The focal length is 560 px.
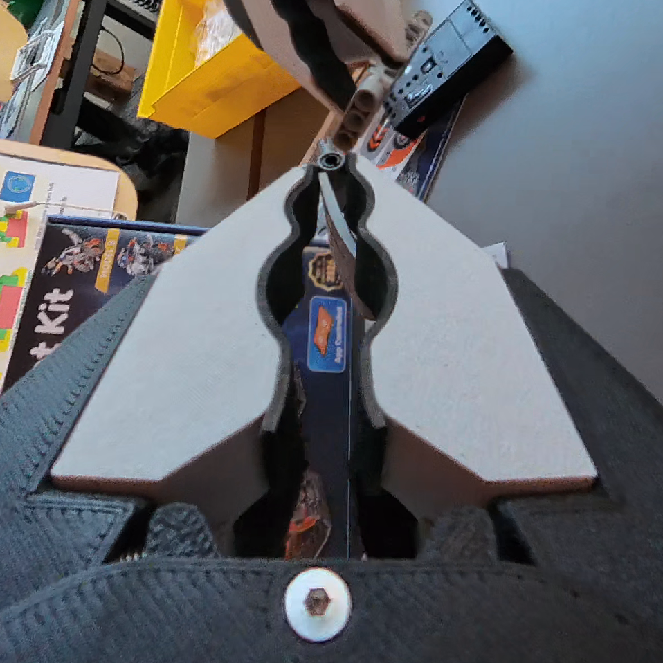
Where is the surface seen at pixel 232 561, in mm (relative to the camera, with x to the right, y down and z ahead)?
(-9, 21, 59)

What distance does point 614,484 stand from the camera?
0.068m

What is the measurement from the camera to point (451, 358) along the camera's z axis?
8.2 centimetres

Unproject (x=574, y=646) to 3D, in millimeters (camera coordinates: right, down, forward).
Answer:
(21, 25, 54)

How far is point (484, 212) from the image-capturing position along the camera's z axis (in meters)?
0.381

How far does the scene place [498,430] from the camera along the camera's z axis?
73mm

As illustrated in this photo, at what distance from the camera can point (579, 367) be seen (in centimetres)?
8.0

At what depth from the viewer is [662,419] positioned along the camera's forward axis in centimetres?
7.4

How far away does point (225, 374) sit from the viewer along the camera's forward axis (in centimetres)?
8.0

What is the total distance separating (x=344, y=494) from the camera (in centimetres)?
38.6

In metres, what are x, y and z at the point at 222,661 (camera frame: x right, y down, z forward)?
(-0.009, 0.026, 0.054)

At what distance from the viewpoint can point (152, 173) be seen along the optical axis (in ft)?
7.338
